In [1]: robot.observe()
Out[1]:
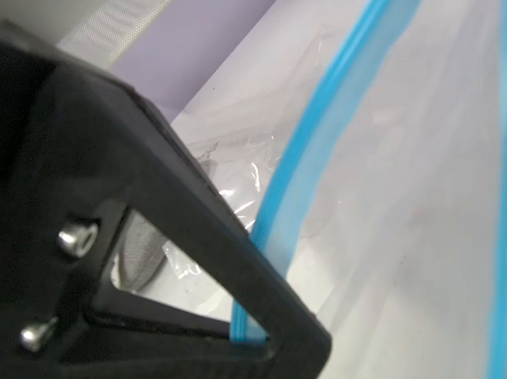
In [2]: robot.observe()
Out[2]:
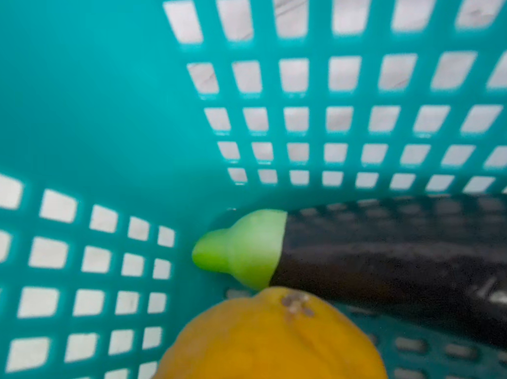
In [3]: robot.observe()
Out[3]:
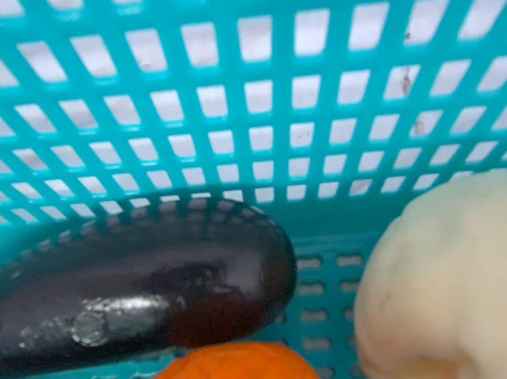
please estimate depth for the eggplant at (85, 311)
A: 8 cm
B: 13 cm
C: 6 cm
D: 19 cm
A: 8 cm
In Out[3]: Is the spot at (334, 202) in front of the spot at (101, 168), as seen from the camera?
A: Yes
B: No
B: No
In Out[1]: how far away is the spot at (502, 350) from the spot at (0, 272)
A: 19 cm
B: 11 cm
A: 19 cm
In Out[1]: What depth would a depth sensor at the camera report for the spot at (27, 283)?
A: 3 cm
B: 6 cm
B: 6 cm
